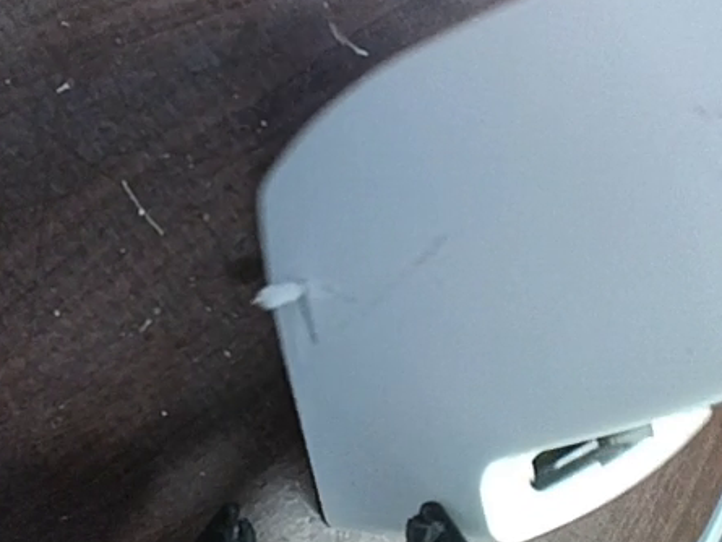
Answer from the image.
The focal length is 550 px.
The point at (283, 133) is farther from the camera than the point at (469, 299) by 67 mm.
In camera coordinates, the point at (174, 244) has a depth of 138 mm.
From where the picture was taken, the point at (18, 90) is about 127 mm away.
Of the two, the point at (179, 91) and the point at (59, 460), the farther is the point at (179, 91).
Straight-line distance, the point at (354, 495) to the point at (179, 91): 121 mm.
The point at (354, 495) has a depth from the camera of 124 mm.
